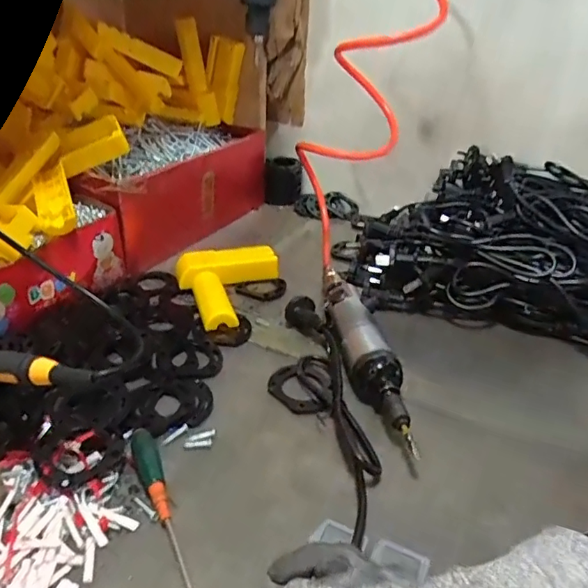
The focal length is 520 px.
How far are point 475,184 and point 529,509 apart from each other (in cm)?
40.3

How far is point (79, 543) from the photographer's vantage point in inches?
12.53

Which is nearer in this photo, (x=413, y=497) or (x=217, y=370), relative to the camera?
(x=413, y=497)

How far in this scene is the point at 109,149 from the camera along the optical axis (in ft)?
1.802

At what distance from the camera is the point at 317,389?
43.9cm

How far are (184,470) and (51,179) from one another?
0.341 m

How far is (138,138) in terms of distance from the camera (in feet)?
2.260

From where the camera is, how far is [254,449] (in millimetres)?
393

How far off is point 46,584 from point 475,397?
0.343 metres

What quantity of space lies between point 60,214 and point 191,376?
20.8 cm

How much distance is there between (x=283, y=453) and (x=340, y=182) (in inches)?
19.57

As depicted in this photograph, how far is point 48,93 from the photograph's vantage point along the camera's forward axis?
2.091 ft

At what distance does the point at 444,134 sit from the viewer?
72.0 cm

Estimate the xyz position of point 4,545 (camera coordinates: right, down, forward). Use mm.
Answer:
(-173, 150, 311)

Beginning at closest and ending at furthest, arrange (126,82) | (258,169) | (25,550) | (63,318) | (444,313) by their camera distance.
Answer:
(25,550) → (63,318) → (444,313) → (126,82) → (258,169)

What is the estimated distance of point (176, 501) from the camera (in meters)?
0.350

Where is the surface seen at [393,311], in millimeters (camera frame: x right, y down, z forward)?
(109, 19, 565)

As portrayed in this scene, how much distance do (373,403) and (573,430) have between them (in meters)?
0.164

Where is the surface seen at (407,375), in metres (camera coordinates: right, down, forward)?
(0.100, 0.072, 0.458)

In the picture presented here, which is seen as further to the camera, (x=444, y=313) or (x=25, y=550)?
(x=444, y=313)

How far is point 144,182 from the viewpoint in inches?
22.55

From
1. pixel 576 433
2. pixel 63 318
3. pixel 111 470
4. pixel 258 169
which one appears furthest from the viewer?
pixel 258 169

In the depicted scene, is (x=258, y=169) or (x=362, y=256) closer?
(x=362, y=256)
